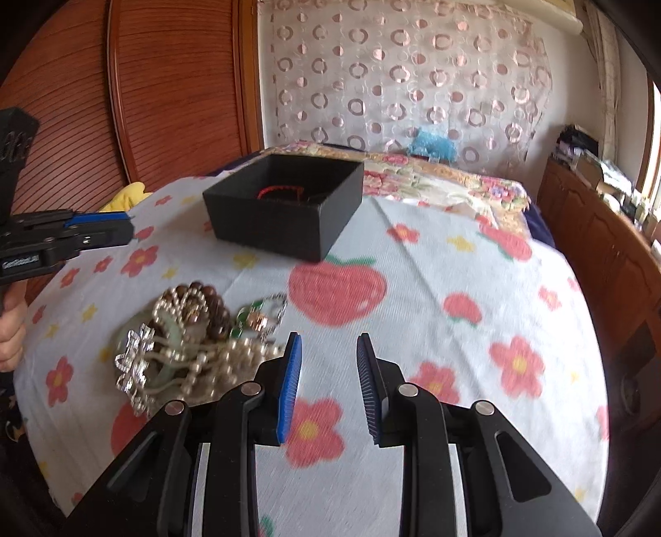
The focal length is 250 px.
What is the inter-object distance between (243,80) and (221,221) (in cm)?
129.2

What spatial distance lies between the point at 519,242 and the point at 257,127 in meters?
2.335

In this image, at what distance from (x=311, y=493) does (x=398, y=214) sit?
280 mm

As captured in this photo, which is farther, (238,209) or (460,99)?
(460,99)

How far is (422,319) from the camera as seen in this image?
0.177 metres

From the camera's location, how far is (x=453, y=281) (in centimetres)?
20.5

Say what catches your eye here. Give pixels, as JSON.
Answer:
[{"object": "wooden headboard", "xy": [145, 95]}, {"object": "red bracelet", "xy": [281, 191]}]

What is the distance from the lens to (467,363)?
14.8cm

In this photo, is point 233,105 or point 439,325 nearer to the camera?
point 439,325

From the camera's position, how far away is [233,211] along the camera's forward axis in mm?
215

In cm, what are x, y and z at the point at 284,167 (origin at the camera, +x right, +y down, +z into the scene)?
(-5.8, -14.2, 30.1)

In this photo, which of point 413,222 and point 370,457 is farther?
point 413,222

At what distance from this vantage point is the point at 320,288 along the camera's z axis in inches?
7.94

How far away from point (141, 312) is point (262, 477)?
0.563 feet

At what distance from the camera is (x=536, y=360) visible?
14.0cm

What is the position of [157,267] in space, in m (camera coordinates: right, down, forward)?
(-0.181, -0.011, 0.224)

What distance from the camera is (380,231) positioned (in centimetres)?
25.9

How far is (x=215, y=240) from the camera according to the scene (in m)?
0.253
